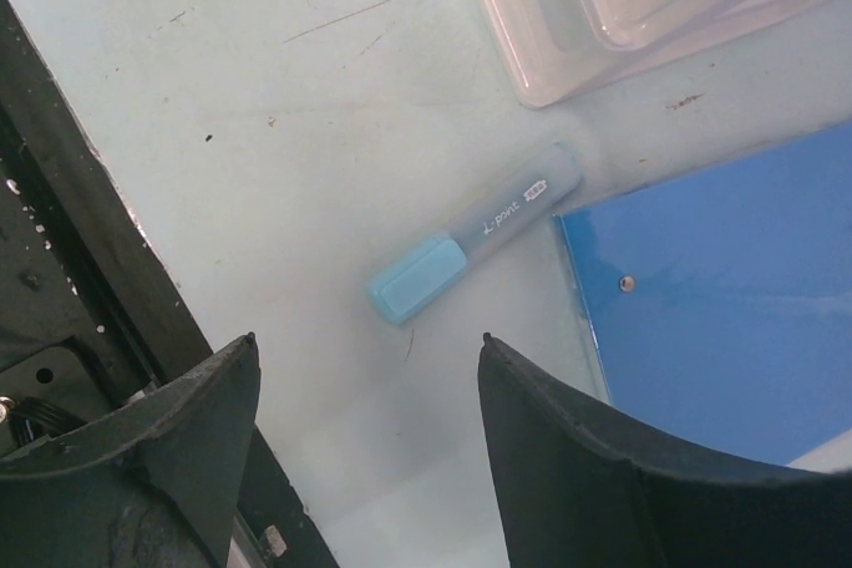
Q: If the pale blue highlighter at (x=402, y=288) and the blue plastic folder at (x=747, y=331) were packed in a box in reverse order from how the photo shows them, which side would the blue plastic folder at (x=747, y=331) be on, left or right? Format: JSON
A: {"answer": "left"}
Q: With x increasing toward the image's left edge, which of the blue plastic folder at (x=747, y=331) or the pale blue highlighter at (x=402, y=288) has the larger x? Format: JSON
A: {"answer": "the pale blue highlighter"}
